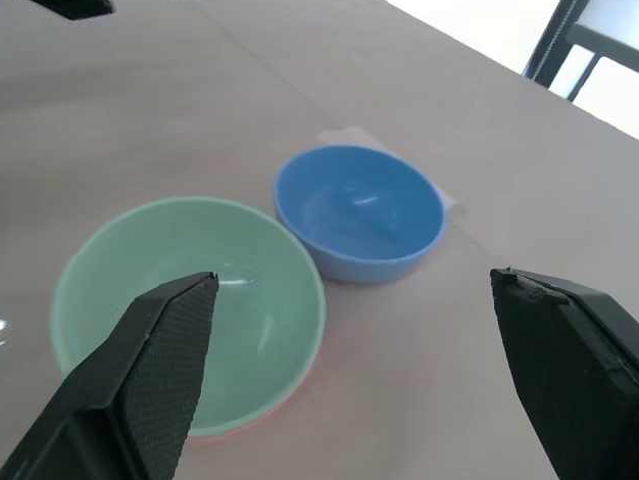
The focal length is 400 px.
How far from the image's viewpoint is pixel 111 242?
0.229m

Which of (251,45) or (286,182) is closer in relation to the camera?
(286,182)

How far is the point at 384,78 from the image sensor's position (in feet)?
1.853

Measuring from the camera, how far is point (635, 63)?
30.63 inches

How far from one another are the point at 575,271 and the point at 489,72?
422mm

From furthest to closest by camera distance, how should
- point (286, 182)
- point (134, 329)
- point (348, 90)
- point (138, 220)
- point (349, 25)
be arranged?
1. point (349, 25)
2. point (348, 90)
3. point (286, 182)
4. point (138, 220)
5. point (134, 329)

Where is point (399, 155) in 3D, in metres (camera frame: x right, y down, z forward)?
(0.088, -0.093, 0.445)

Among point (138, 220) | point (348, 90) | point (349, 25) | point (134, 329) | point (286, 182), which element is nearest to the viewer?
point (134, 329)

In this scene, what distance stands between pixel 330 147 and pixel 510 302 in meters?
0.266

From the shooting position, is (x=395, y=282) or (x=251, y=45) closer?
(x=395, y=282)

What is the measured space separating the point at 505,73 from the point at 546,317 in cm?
71.3

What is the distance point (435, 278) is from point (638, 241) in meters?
0.241

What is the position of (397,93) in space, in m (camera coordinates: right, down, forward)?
(0.105, -0.198, 0.540)

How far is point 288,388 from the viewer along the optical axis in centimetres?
19.3

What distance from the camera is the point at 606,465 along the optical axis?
62 mm

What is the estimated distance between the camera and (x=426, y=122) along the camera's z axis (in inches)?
19.74

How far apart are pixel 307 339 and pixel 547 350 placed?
6.37 inches

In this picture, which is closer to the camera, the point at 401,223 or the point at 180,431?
the point at 180,431

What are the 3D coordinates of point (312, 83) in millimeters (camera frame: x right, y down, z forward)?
(-9, -205, 523)

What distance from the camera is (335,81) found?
0.536m

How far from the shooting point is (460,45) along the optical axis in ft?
2.357

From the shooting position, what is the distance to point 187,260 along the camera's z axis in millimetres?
264
